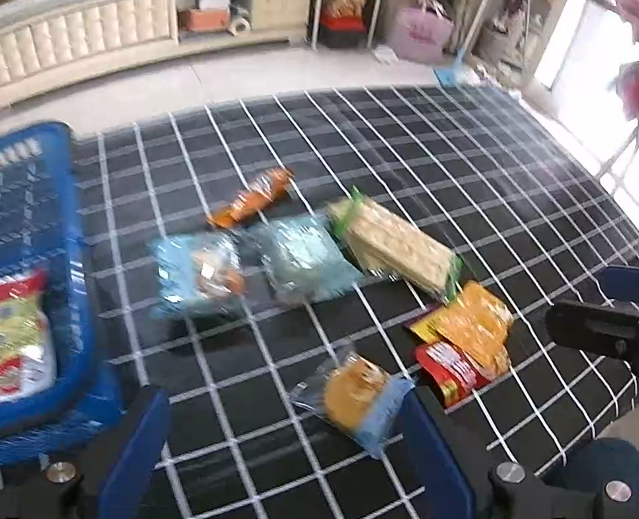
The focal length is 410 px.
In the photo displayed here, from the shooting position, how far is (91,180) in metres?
0.392

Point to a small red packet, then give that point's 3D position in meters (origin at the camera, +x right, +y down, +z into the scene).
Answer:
(452, 369), at (0.106, 0.085, 0.298)

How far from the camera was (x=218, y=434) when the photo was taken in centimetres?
25.8

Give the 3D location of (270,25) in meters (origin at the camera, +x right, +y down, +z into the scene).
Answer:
(-0.182, -0.972, 1.460)

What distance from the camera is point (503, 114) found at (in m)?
0.612

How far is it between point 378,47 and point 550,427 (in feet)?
5.640

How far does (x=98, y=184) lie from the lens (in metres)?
0.390

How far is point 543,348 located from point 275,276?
10.34 inches

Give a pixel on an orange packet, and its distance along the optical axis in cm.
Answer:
(250, 197), 37.1 cm

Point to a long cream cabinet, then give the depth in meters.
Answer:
(66, 39), 1.076 meters

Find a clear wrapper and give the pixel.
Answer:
(353, 392)

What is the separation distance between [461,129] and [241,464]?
0.521m

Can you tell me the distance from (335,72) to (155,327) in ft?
4.636

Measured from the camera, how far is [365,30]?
159.0cm

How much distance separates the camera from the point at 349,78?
1.435m

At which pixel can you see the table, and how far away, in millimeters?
(507, 185), 483 millimeters

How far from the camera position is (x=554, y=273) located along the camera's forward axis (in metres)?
0.402

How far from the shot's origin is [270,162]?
0.440 m

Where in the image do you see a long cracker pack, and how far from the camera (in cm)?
(392, 244), 35.5 cm

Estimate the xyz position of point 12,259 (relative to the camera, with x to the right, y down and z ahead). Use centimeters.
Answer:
(-30.3, -0.4, 31.6)

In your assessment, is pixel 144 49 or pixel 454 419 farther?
pixel 144 49

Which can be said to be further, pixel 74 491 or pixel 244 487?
pixel 244 487

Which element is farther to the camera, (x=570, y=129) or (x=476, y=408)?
(x=570, y=129)
